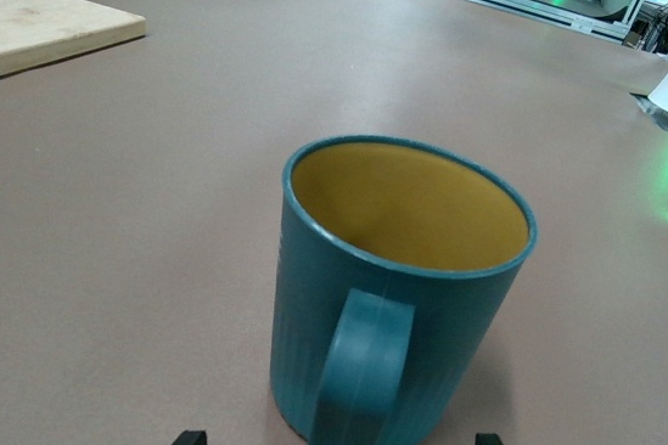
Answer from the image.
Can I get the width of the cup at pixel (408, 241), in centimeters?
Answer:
6.9 cm wide.
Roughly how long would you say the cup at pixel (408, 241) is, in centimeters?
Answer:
About 11.7 cm.
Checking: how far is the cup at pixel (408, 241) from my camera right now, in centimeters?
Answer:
About 19.8 cm from the camera.
